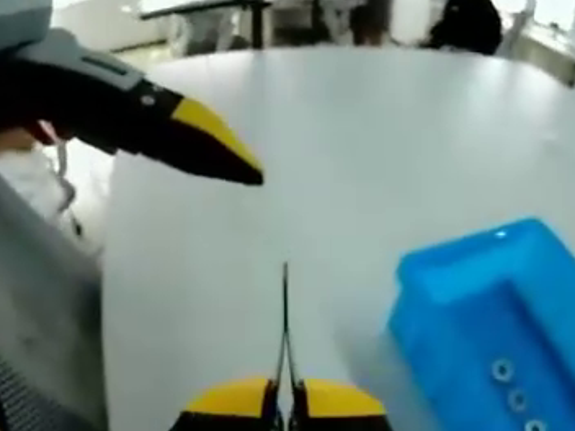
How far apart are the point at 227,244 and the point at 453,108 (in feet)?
1.311

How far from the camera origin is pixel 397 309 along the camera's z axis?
17.7 centimetres

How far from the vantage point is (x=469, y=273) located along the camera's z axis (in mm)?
189

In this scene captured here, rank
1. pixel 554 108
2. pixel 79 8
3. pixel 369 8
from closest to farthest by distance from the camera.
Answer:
pixel 554 108 → pixel 369 8 → pixel 79 8

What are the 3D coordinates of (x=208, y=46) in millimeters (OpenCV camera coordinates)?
(-476, -1020, 1873)

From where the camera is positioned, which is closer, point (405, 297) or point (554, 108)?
point (405, 297)

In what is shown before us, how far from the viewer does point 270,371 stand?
17.0 centimetres

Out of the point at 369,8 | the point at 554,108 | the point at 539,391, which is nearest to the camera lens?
the point at 539,391

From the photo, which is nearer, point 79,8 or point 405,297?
point 405,297

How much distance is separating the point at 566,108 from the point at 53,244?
89.2 centimetres

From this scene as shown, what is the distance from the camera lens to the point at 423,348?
0.500 feet

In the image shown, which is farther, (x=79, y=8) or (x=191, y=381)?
(x=79, y=8)

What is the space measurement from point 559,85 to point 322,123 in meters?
0.864

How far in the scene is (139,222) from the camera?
251mm

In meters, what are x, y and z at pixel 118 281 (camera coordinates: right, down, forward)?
(-0.112, 0.045, 0.208)

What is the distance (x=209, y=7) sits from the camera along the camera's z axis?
1.887ft

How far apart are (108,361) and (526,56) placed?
3.422 metres

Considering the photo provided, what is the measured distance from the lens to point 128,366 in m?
0.164

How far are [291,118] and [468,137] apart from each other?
0.223 meters

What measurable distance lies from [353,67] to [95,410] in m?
0.604

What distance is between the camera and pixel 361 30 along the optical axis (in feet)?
7.007

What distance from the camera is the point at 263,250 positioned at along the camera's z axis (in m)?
0.236

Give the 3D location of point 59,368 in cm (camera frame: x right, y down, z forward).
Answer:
(-12.3, 8.4, 14.5)
